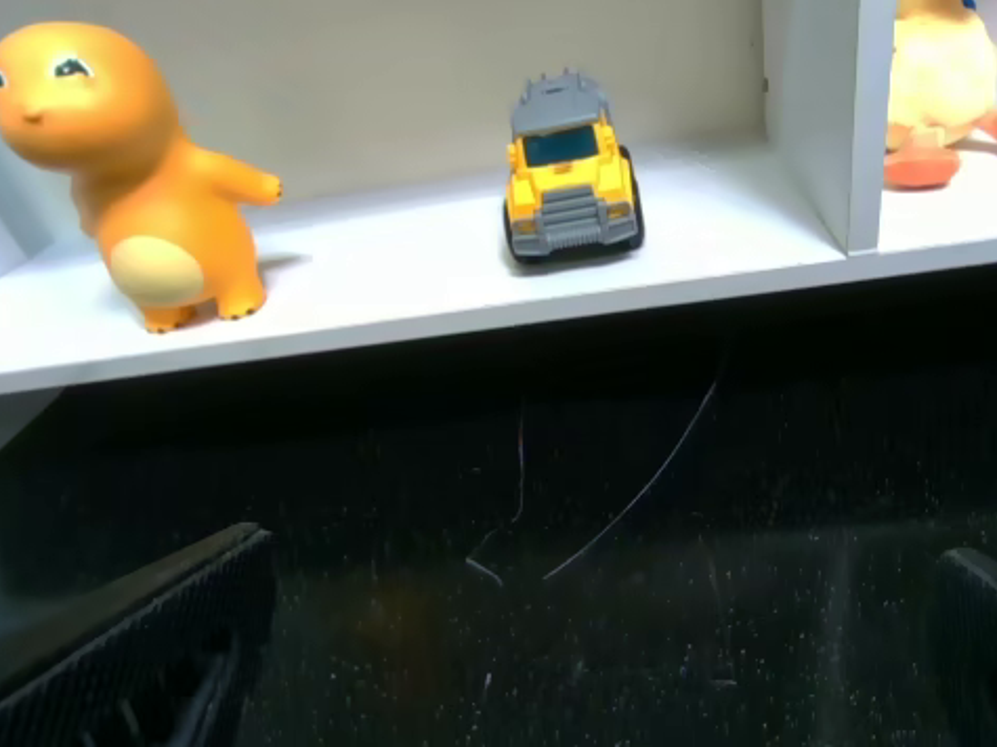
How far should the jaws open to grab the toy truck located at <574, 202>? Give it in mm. 55
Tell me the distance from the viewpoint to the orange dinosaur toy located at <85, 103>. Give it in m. 0.269
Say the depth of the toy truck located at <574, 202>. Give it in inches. 11.5
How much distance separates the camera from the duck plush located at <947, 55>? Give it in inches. 12.7
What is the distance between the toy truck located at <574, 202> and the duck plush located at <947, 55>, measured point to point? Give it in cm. 19.7
